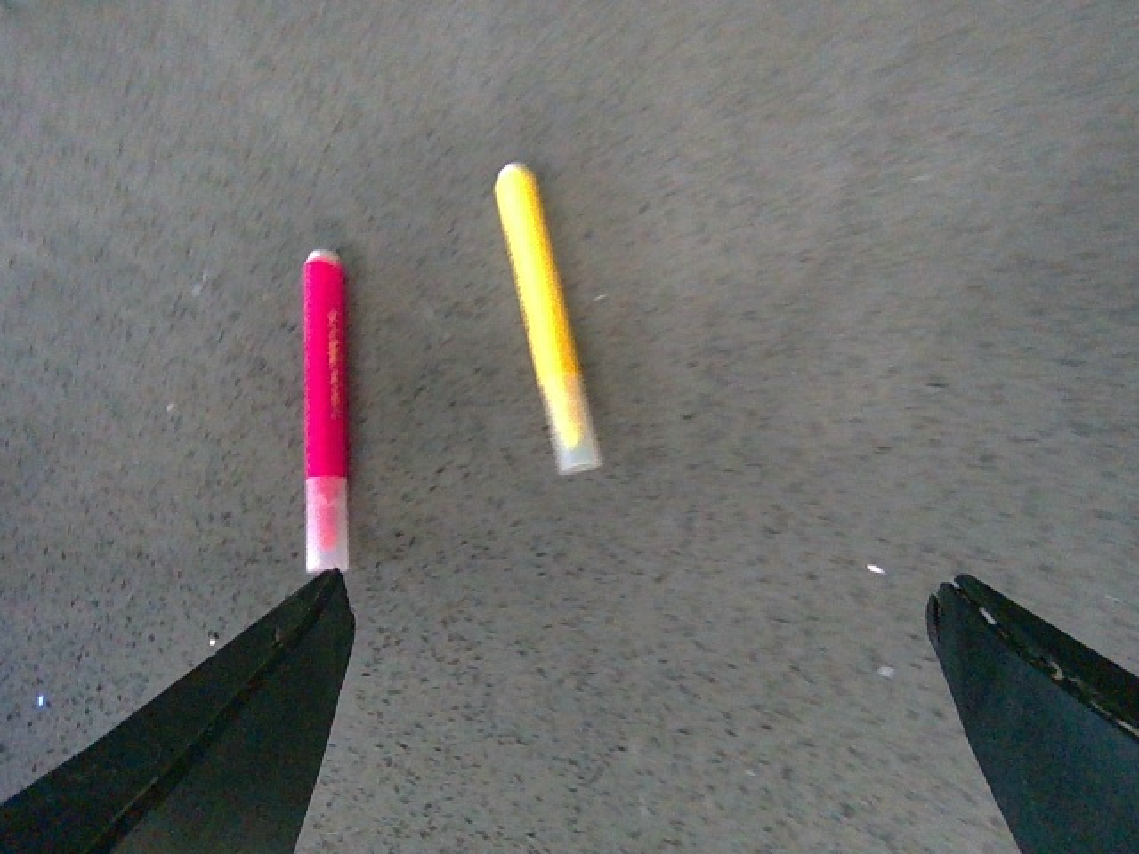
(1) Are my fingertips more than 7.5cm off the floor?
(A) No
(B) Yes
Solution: B
